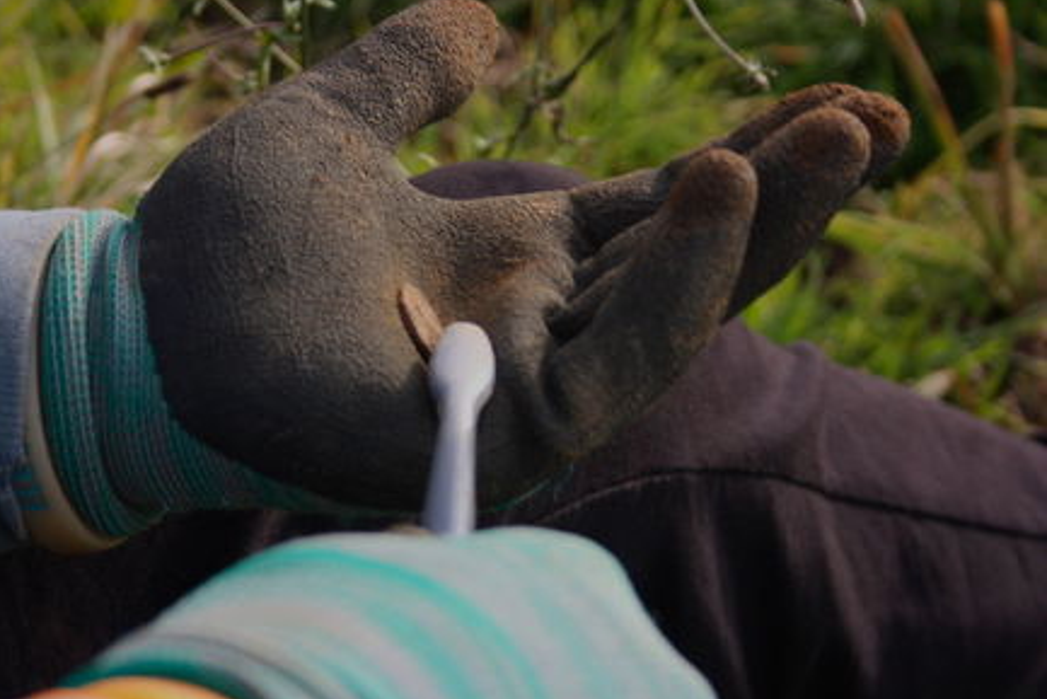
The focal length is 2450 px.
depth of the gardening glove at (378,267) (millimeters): 633
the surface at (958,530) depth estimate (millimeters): 761
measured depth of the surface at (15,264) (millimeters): 624
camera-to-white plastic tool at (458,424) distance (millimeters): 572
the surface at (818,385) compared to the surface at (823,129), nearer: surface at (823,129)
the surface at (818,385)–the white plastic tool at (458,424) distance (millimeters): 220
